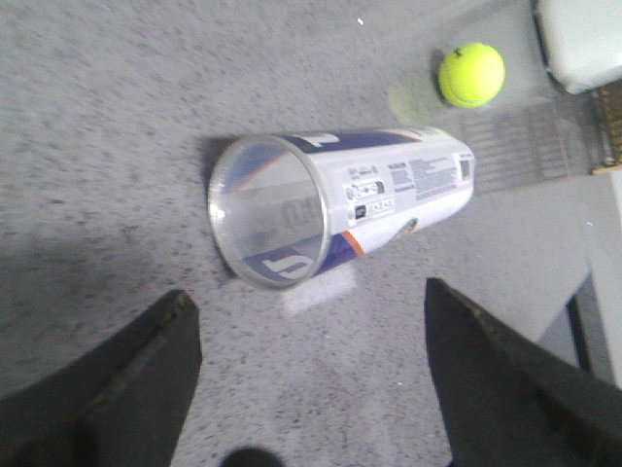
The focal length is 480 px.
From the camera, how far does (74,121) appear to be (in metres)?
0.200

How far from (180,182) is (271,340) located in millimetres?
99

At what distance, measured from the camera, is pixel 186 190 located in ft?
0.773

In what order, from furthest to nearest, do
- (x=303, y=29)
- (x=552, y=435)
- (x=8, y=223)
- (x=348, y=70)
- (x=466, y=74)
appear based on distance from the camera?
1. (x=466, y=74)
2. (x=348, y=70)
3. (x=303, y=29)
4. (x=8, y=223)
5. (x=552, y=435)

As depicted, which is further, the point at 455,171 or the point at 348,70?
the point at 348,70

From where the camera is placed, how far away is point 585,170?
1076 mm

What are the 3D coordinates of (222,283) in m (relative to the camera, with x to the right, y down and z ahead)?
(-0.046, 0.036, 0.242)

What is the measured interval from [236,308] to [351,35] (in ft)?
0.808

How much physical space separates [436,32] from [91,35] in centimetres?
40.9

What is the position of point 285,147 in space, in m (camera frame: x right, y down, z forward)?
(-0.012, -0.029, 0.211)

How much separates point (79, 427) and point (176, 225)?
0.169 m

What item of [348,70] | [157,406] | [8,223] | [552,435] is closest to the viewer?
[552,435]

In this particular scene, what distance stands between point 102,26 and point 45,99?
0.048 m

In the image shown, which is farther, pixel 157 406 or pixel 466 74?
pixel 466 74

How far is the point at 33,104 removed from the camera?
18.8cm

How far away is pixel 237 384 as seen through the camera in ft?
0.784

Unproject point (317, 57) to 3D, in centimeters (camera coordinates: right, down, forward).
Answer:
(0.4, -11.0, 34.2)

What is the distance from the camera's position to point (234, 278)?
25.0 centimetres

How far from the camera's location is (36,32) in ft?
0.639

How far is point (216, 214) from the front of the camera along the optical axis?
0.244 metres

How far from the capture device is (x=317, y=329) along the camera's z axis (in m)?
0.292

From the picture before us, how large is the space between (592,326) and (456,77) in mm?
701
